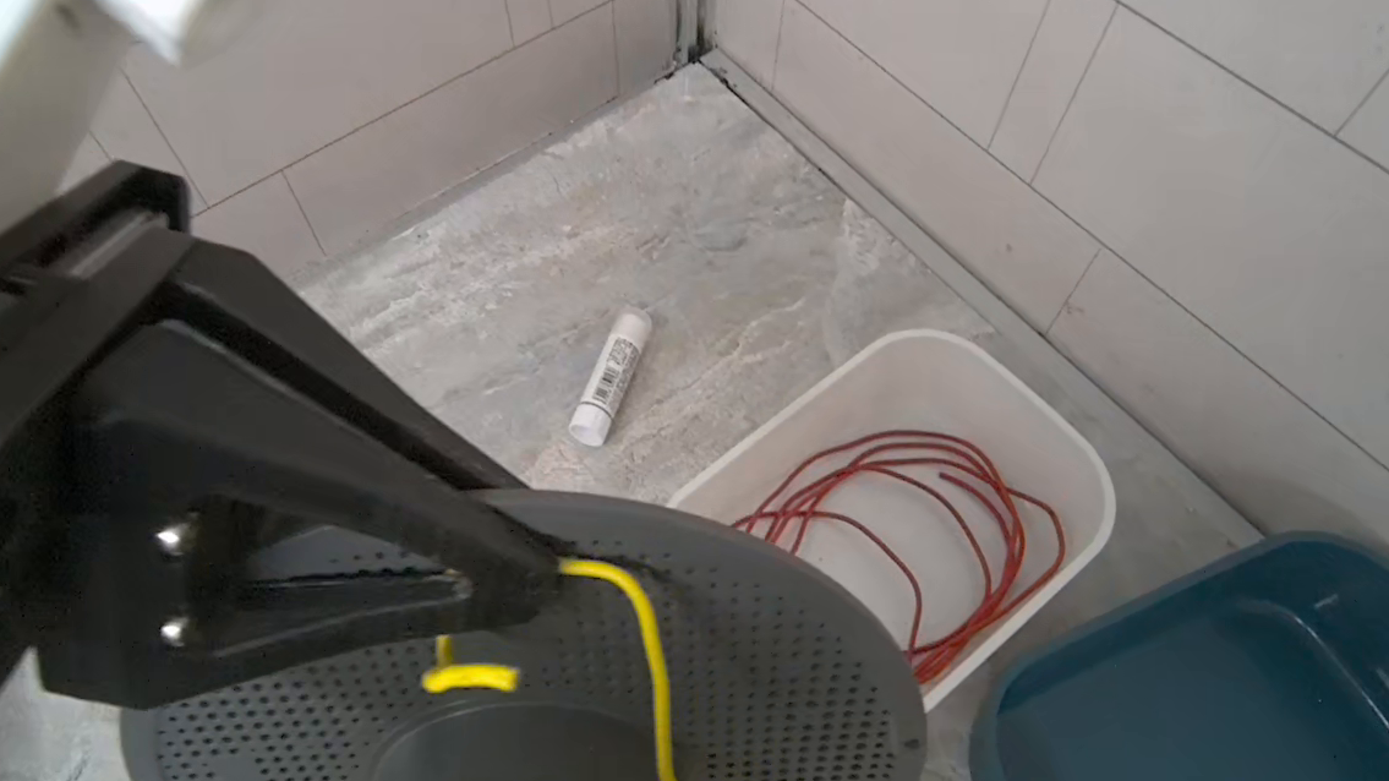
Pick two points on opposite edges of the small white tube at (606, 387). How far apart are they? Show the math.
Real span ≈ 9.9 cm
Endpoints: (582, 444), (639, 310)
Apparent span = √((639 − 582)² + (444 − 310)²) = 146 px
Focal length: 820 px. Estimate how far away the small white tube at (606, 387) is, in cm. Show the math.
Distance = focal length × real span ÷ apparent span = 820 × 9.9 ÷ 146 = 55.6 cm
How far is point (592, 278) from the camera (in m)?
0.621
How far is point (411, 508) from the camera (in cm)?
13.8
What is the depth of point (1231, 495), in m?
0.529
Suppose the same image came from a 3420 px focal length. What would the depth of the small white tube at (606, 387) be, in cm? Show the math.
Distance = focal length × real span ÷ apparent span = 3420 × 9.9 ÷ 146 = 231.9 cm
